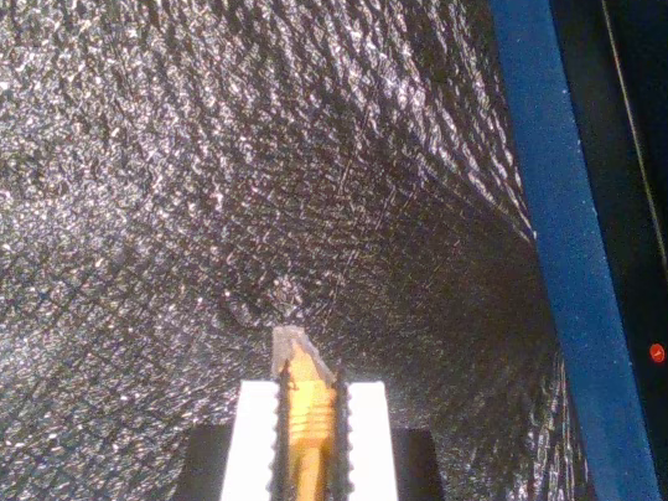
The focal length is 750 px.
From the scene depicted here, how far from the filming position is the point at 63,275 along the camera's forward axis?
0.313 metres

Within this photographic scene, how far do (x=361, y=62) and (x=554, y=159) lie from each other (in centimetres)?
15.2

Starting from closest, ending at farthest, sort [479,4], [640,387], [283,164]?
[283,164]
[479,4]
[640,387]

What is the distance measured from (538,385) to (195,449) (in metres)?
0.227

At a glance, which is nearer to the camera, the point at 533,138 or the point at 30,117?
the point at 30,117

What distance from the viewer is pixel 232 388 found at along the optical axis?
1.085 feet

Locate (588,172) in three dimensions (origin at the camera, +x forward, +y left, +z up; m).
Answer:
(0.469, -0.156, 0.048)

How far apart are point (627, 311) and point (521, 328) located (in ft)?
0.333

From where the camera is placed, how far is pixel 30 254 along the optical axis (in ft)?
1.015

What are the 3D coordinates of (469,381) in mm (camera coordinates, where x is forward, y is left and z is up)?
(373, -66, -64)

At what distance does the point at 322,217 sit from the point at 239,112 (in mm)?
63

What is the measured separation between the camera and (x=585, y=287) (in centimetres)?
45.7

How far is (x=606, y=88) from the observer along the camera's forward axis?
455 millimetres

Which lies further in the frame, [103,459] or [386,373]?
[386,373]

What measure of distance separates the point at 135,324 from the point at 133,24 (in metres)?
0.134

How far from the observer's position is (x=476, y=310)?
0.383m

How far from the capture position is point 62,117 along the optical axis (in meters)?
0.322

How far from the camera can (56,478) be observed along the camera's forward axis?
299mm

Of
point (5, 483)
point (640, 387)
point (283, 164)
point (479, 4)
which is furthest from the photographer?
point (640, 387)

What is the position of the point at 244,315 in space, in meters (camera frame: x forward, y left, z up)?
(0.339, 0.040, -0.029)

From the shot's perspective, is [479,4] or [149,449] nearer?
[149,449]

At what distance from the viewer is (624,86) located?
449 millimetres

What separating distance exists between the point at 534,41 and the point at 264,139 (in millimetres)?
211
